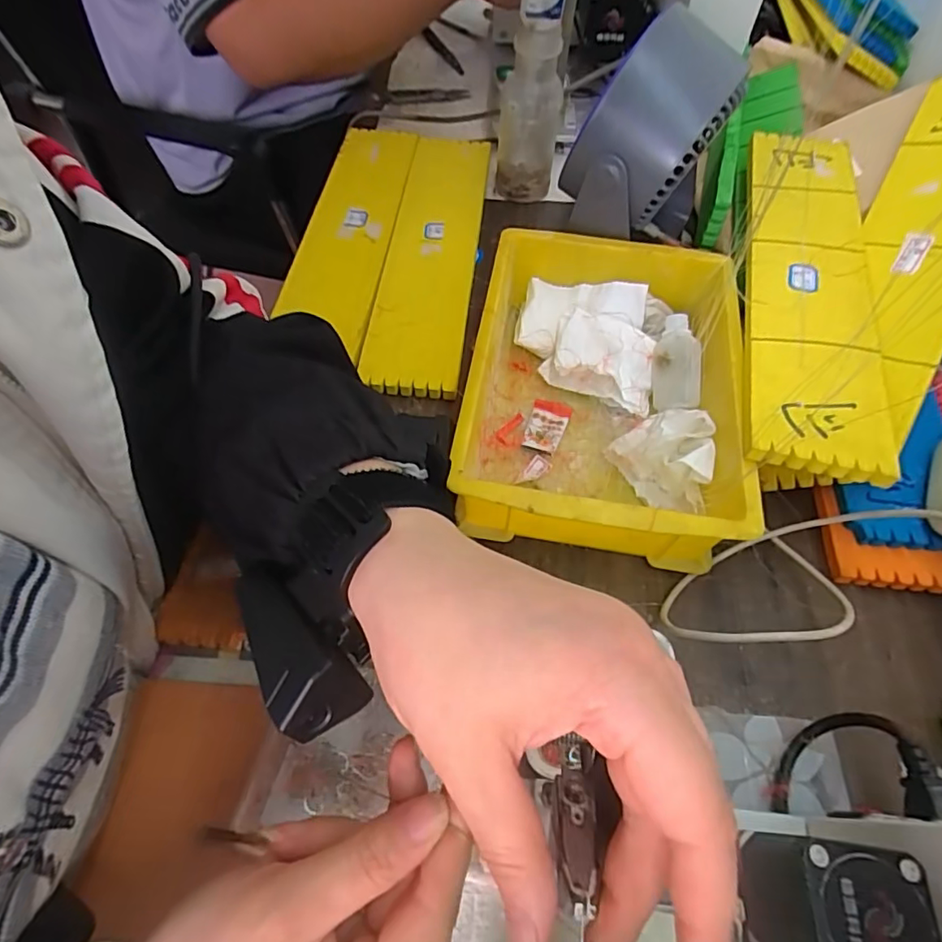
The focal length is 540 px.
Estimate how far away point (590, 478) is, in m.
0.356
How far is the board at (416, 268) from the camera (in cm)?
51.5
